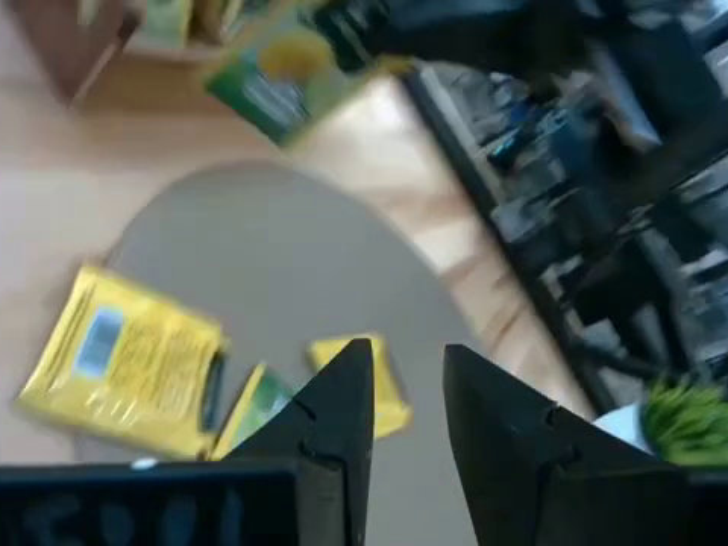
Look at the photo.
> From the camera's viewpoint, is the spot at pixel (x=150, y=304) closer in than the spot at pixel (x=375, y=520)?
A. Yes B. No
A.
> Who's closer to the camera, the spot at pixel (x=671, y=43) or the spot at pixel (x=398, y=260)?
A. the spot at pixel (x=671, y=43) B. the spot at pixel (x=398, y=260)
A.
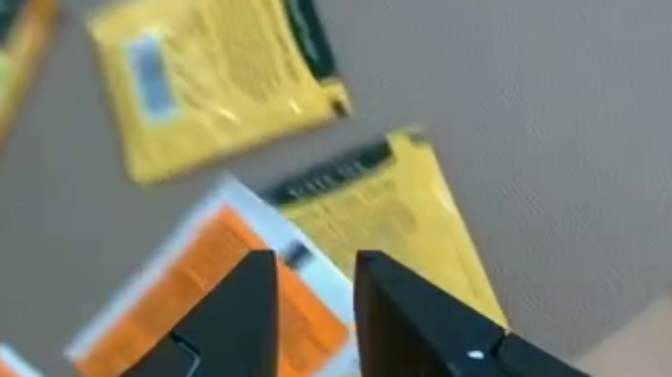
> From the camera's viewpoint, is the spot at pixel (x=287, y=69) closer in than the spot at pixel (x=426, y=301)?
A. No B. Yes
A.
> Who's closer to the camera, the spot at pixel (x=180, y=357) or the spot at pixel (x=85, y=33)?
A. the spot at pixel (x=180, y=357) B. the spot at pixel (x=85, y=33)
A.
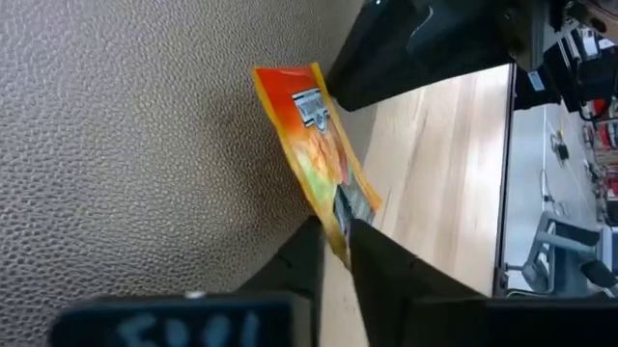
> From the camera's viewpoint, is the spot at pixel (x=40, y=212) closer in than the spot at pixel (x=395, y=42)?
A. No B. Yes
B.
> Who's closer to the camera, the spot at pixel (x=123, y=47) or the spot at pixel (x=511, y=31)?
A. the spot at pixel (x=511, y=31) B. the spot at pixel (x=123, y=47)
B.
